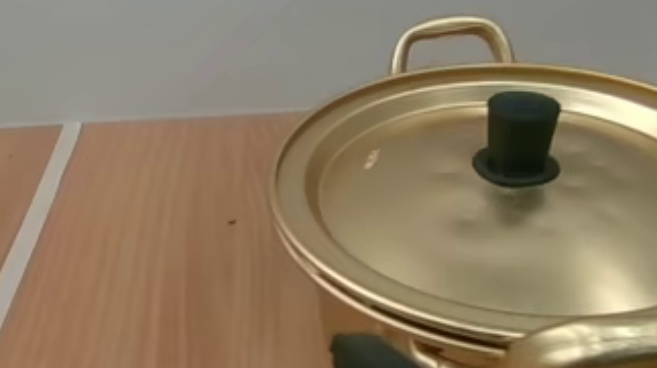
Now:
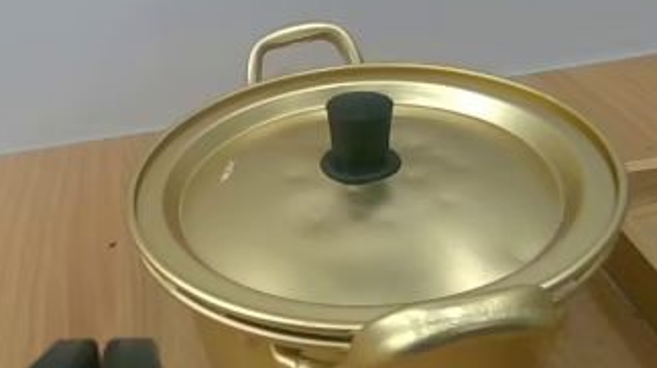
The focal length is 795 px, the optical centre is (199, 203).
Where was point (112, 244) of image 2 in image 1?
[232, 222]
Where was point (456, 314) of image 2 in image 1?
[633, 334]
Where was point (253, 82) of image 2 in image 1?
[399, 71]
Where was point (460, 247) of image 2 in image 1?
[621, 264]
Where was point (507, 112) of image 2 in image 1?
out of view
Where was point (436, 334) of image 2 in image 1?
[609, 352]
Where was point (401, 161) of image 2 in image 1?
[560, 169]
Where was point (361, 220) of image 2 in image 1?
[514, 225]
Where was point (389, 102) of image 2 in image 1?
[556, 106]
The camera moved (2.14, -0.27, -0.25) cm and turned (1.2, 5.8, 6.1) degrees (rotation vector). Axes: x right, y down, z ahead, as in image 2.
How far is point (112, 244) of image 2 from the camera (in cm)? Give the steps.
Match in image 1: (232, 222)
Lens distortion: small
With the camera's turn undone = (232, 222) rotated by (-1.2, -5.8, -6.1) degrees = (154, 239)
Shift in x = 154 - 112 = 42 px
Pixels from centre = 154 - 199 = -45 px
Depth = (focal length * move right - pixels from centre * move ahead) / shift = (795 * 2.14 - (-45) * (-0.25)) / 42 = (1701.3 - 11.25) / 42 = 1690.05 / 42 = 40.2 cm
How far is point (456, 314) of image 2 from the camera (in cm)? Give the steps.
Match in image 1: (633, 334)
Lens distortion: small
With the camera's turn undone = (633, 334) rotated by (-1.2, -5.8, -6.1) degrees = (546, 304)
Shift in x = 546 - 456 = 90 px
Pixels from centre = 546 - 199 = 347 px
Depth = (focal length * move right - pixels from centre * move ahead) / shift = (795 * 2.14 - 347 * (-0.25)) / 90 = (1701.3 - (-86.75)) / 90 = 1788.05 / 90 = 19.9 cm
